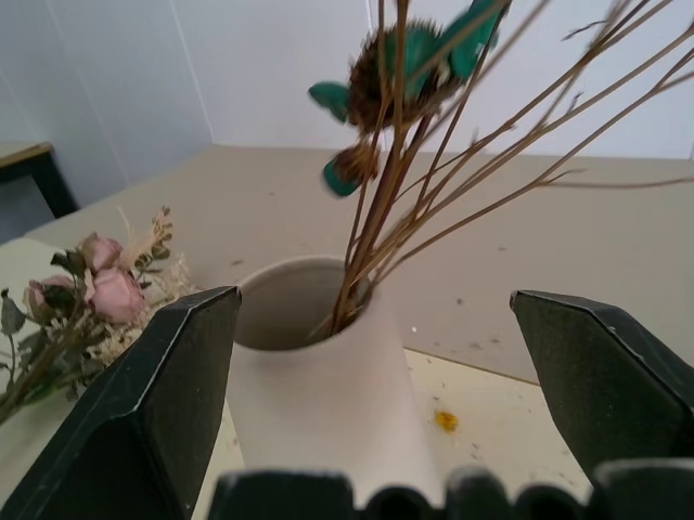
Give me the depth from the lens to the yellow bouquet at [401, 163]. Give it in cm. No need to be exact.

Roughly 11 cm from the viewpoint.

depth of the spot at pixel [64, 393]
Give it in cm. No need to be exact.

About 32 cm.

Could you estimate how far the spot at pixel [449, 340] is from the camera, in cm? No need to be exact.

32 cm, roughly.

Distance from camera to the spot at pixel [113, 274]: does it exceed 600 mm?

no

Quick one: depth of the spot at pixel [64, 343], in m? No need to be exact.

That's 0.31 m.

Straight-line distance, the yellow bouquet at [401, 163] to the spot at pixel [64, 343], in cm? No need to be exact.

I'd say 31 cm.

